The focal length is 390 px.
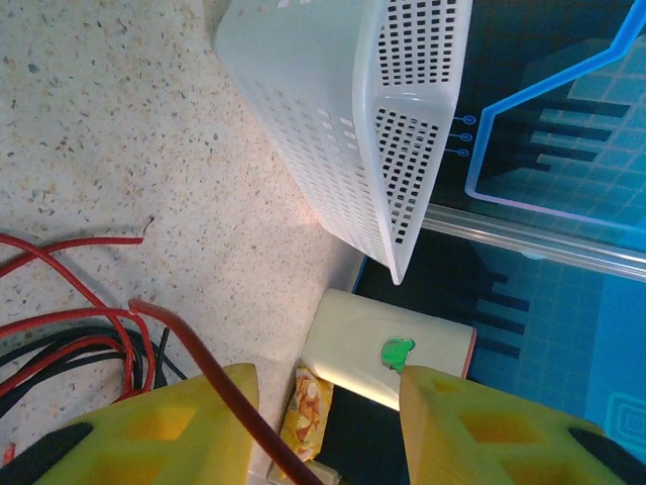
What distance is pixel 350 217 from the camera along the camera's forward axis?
0.33 m

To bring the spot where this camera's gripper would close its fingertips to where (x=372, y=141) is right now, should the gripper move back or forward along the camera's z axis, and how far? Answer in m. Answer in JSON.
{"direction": "forward", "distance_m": 0.083}

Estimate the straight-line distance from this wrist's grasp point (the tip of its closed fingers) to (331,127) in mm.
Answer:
140

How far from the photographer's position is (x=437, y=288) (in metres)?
0.74

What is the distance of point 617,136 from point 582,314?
12.86 inches

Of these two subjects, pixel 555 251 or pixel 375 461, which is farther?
pixel 555 251

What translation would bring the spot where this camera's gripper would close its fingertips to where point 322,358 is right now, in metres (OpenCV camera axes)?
(-0.002, 0.117, 0.418)

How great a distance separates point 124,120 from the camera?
178 millimetres

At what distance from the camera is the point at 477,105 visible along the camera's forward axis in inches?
20.49

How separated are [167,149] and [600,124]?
0.51m

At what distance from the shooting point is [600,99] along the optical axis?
0.45 meters

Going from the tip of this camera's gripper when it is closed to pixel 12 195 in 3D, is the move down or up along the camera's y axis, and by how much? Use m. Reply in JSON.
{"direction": "up", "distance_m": 0.051}

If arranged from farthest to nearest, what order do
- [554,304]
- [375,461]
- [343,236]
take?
[554,304]
[375,461]
[343,236]

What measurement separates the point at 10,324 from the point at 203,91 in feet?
0.48

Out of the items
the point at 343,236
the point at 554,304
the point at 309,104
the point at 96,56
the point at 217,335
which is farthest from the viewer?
the point at 554,304

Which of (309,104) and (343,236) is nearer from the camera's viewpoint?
(309,104)

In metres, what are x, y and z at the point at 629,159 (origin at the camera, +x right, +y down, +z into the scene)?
(0.400, -0.108, 0.507)

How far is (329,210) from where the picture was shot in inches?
13.89

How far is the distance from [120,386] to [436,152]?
0.41 metres

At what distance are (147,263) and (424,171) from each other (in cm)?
35.4

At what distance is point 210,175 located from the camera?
0.809 feet

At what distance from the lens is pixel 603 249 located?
2.224ft

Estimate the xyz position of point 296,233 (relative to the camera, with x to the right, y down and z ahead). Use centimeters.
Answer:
(-2.7, -0.8, 40.0)

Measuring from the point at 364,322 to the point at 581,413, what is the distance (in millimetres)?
402

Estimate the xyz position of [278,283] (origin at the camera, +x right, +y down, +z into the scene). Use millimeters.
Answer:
(-44, 41, 389)

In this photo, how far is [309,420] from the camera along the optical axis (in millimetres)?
501

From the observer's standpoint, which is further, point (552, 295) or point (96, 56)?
point (552, 295)
